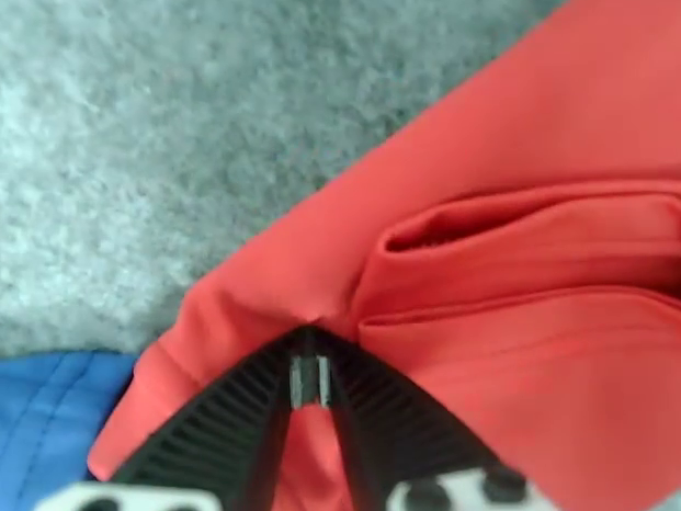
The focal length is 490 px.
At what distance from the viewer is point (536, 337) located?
0.373 feet

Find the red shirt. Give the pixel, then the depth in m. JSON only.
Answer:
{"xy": [540, 265], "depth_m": 0.107}

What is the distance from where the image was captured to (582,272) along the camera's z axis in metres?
0.11

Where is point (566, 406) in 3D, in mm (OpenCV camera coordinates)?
(55, 37, 121)

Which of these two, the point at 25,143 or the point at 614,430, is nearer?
the point at 25,143

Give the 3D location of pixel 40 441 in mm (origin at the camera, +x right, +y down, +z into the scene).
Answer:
(-62, 38, 102)

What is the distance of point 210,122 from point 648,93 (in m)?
0.08

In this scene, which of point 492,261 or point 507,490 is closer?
point 507,490

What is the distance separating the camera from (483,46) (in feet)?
0.31

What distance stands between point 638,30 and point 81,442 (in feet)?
0.44

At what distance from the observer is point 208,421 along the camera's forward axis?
0.09 metres

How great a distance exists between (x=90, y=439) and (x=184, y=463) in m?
0.03

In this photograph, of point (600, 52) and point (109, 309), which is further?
point (109, 309)

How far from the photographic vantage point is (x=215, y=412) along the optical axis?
0.310ft

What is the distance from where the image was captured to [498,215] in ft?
0.33

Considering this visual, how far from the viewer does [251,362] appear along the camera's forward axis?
10.8cm

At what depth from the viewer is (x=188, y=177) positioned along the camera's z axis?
103mm

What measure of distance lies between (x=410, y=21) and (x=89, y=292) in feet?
0.29
